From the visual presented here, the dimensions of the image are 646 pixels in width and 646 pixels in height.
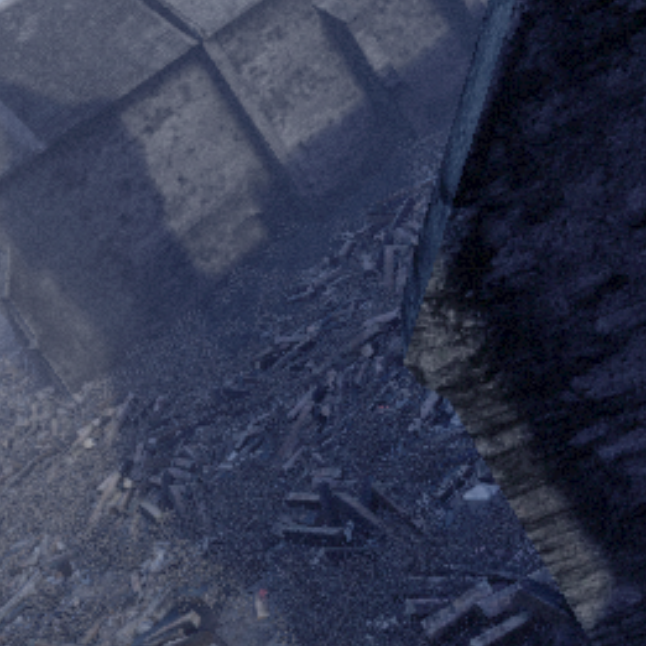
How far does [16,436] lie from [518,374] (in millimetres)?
22372

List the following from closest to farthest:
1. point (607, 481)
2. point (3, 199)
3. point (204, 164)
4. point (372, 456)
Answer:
1. point (607, 481)
2. point (372, 456)
3. point (3, 199)
4. point (204, 164)

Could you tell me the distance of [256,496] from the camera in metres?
13.6

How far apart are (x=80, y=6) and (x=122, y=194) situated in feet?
22.4

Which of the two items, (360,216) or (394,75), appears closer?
(360,216)

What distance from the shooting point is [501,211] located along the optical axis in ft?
11.7

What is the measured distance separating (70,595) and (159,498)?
236 cm

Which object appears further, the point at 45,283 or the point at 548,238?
the point at 45,283

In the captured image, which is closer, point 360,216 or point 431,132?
point 360,216

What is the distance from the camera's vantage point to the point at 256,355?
18.5m

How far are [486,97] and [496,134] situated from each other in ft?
0.53

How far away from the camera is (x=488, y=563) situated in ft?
31.7

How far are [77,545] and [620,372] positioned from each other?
13813 mm

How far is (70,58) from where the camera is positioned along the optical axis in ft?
76.3

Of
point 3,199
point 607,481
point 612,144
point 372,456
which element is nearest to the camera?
point 612,144

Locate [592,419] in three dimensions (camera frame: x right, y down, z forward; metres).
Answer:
(1.16, 0.41, 4.00)

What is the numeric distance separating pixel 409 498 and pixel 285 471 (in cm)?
254

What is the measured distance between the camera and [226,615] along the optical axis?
38.4 feet

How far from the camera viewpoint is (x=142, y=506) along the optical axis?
15.0m

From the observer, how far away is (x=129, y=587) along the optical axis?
1359cm

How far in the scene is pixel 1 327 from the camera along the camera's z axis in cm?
4637

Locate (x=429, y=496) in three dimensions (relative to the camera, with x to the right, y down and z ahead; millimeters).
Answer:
(1290, 2281, 11486)

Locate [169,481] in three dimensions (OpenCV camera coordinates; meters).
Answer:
(-2.95, 2.94, 14.88)
